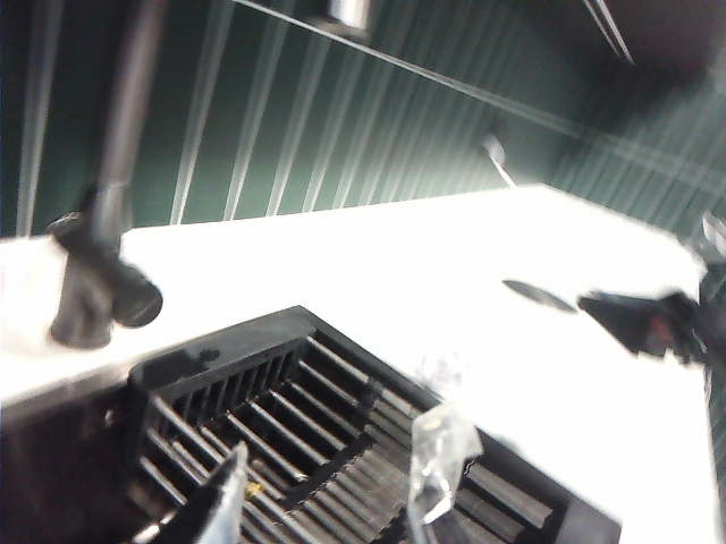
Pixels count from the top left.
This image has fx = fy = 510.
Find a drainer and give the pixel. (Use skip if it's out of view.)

272,418

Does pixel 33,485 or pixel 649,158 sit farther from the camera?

Pixel 649,158

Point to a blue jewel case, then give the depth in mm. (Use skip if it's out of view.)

skip

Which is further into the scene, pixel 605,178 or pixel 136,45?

Pixel 605,178

